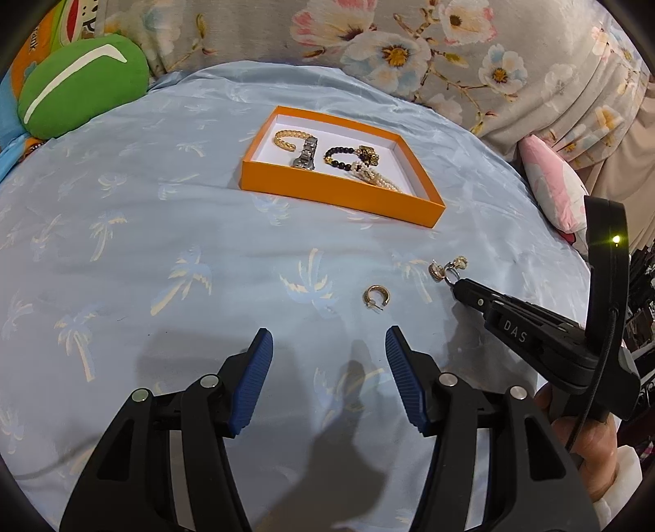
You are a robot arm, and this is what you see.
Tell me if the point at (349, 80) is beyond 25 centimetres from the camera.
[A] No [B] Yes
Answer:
B
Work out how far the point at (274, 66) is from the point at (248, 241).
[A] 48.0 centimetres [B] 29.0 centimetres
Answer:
A
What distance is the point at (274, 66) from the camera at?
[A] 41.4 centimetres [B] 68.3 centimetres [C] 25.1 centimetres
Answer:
A
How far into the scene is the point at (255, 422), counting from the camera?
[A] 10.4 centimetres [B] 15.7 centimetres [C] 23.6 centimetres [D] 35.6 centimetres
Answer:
A
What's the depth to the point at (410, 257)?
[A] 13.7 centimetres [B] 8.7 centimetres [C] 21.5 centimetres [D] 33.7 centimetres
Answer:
C
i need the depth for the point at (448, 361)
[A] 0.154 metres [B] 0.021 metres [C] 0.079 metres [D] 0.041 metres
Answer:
A
